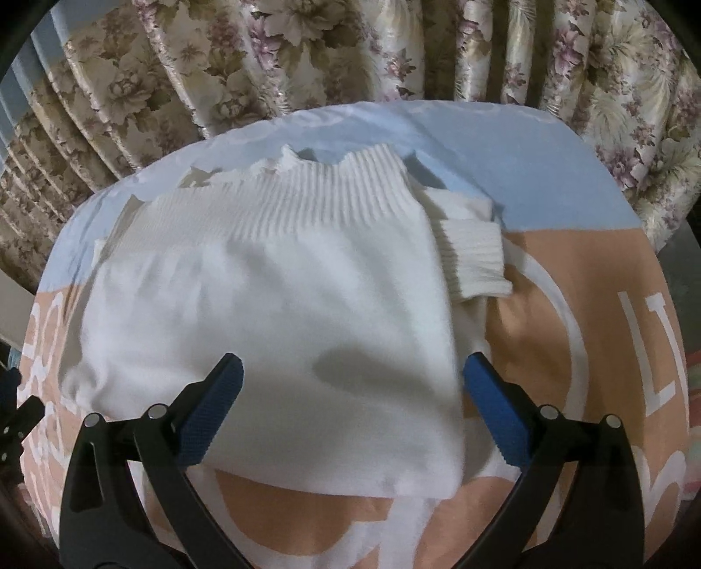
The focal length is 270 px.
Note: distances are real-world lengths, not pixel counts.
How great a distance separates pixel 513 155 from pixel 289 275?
0.253 metres

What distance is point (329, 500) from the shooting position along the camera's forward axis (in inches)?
4.60

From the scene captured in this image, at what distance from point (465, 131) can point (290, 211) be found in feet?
0.707

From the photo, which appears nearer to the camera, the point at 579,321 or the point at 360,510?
the point at 360,510

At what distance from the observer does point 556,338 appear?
0.139 m

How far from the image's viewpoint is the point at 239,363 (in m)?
0.102

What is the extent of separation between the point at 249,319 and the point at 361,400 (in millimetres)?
86

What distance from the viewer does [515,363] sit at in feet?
0.454

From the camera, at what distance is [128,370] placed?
147 millimetres

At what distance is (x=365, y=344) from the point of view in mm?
145

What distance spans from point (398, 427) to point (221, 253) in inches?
6.72

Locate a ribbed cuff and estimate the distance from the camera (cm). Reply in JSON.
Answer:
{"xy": [476, 256], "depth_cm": 14.8}

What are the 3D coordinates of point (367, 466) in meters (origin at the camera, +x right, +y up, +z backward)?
(0.009, -0.095, -0.114)

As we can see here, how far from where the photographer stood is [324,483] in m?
0.113

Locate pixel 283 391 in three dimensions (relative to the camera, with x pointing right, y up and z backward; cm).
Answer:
(-3.7, -6.2, -13.8)

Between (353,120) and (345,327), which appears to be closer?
(345,327)

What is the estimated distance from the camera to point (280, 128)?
31.0cm

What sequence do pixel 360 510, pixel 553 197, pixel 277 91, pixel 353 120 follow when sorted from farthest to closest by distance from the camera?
pixel 277 91 > pixel 353 120 > pixel 553 197 > pixel 360 510
